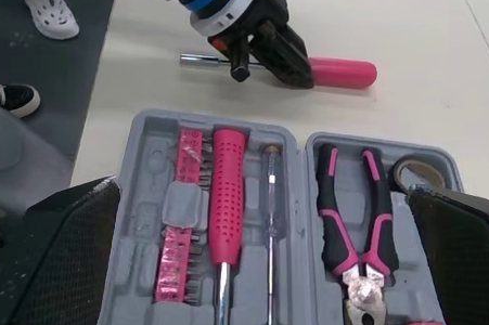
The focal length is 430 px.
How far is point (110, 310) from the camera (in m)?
0.238
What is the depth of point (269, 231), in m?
0.279
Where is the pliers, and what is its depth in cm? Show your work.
Position in the image: (362, 272)
Endpoints: (325, 262), (396, 253)
Apparent size = √((396 − 325)² + (262 − 253)²) = 72 px
Actual size ≈ 4.7 cm
Distance = focal length × actual size ÷ apparent size = 430 × 4.7 ÷ 72 = 28.1 cm
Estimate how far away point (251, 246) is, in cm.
26.8
